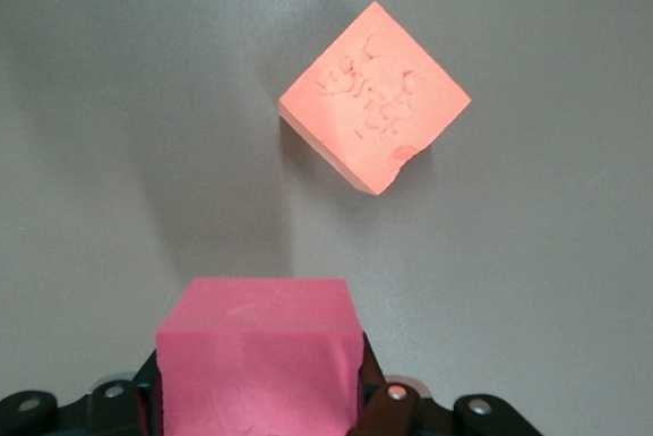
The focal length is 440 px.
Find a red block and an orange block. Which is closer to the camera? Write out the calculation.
Red block: at (257, 373), depth ≈ 12.2 cm
Orange block: at (375, 95), depth ≈ 19.3 cm
Depths: 12.2 < 19.3
Answer: red block
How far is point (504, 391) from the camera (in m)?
0.270
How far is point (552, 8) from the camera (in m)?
0.247
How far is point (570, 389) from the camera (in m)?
0.271
